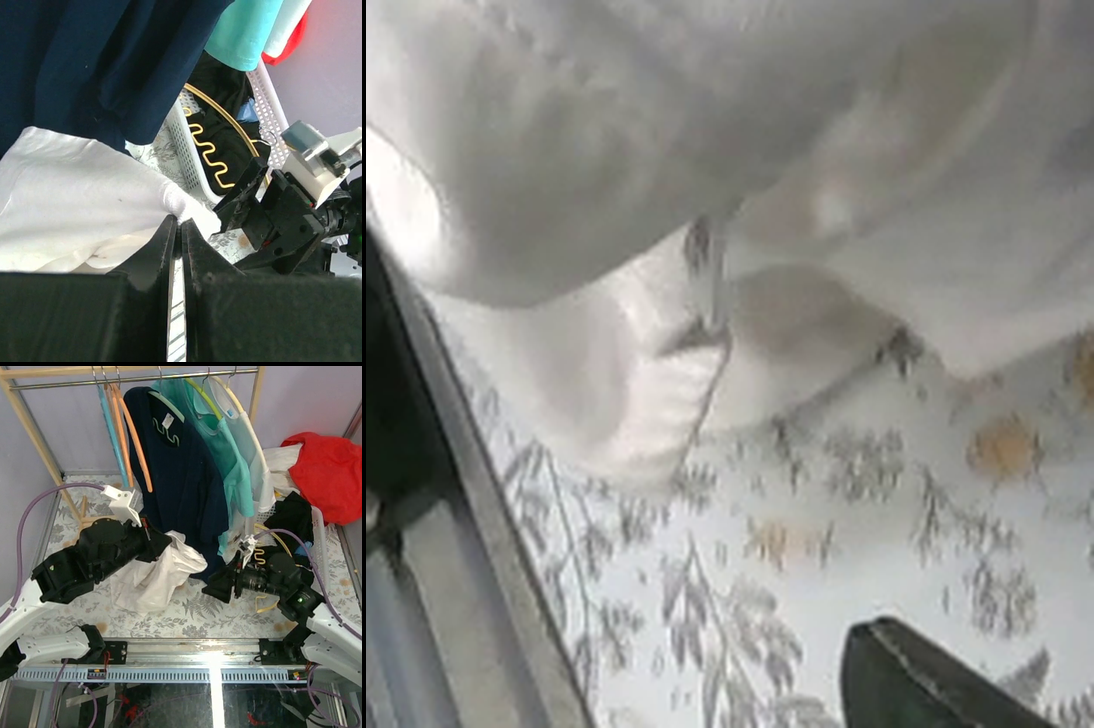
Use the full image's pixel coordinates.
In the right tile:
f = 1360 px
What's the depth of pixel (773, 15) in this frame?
The z-distance from the camera to pixel (773, 15) is 4.2 inches.
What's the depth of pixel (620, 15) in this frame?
The z-distance from the camera to pixel (620, 15) is 4.0 inches.
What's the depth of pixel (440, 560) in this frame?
The z-distance from the camera to pixel (440, 560) is 18.0 inches.
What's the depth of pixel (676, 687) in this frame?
The z-distance from the camera to pixel (676, 687) is 15.2 inches.
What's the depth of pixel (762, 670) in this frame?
The z-distance from the camera to pixel (762, 670) is 14.8 inches.
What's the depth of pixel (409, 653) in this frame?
The z-distance from the camera to pixel (409, 653) is 17.5 inches.
